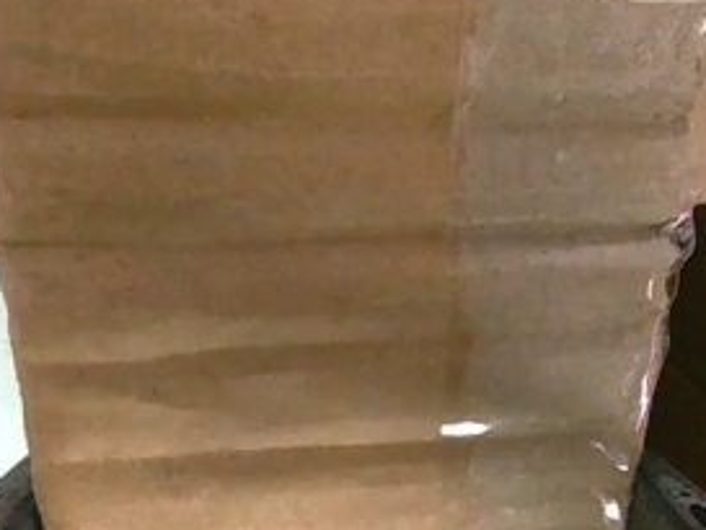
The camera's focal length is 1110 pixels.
- which one closer to camera, the spot at pixel (x=588, y=523) or the spot at pixel (x=585, y=21)? Use a full sentence.
- For the spot at pixel (x=588, y=523) versus the spot at pixel (x=585, y=21), closer to the camera is the spot at pixel (x=585, y=21).
- What distance is there between the spot at pixel (x=585, y=21) and the spot at pixel (x=378, y=355)? Use a full sentence.
- The distance separating the spot at pixel (x=585, y=21) and the spot at pixel (x=378, y=355) is roughly 0.036 m.
- Depth to the spot at pixel (x=130, y=151), please. Use a full sentence.
- The spot at pixel (x=130, y=151) has a depth from the camera of 0.097 m.
- Please verify whether the lens is less than 0.21 m from the spot at pixel (x=91, y=6).
- Yep
- Tell me how far into the scene the spot at pixel (x=422, y=257) sits, measured from the camera. Use a full sentence.
- The range from the camera to the spot at pixel (x=422, y=257) is 0.105 m.
